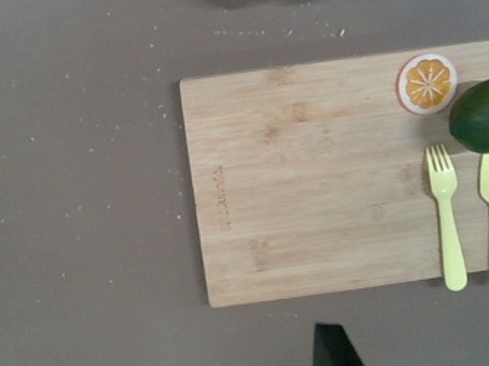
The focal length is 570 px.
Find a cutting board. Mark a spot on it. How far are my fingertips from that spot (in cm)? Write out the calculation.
Where the fingertips would meet: pixel (152, 337), depth ~ 16.4 cm
Cutting board: pixel (331, 174), depth ~ 55.4 cm
Forward = object depth - fingertip depth = 55.4 - 16.4 = 39.0 cm
Right of the fingertips ~ 14.9 cm
Down from the fingertips ~ -1.7 cm
Straight-line distance = sqrt(forward**2 + right**2 + down**2) = sqrt(39.0**2 + 14.9**2 + (-1.7)**2) = 41.8 cm
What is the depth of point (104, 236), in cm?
57.9
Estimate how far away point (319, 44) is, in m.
0.541
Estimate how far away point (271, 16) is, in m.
0.534
